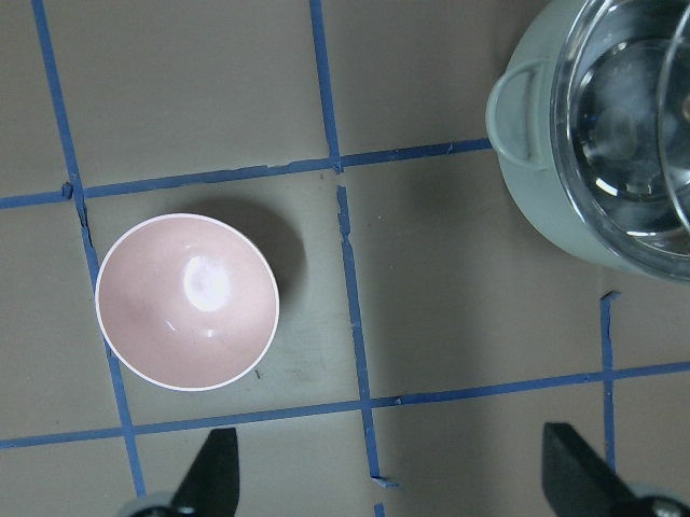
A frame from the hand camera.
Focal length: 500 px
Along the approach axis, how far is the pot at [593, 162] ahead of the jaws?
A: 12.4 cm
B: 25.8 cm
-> B: 25.8 cm
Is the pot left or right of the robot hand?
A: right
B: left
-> A: right
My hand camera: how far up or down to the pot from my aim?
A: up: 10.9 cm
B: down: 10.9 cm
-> A: up: 10.9 cm
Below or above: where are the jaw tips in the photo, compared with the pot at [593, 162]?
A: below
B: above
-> A: below
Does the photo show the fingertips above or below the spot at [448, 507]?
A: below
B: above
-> B: above
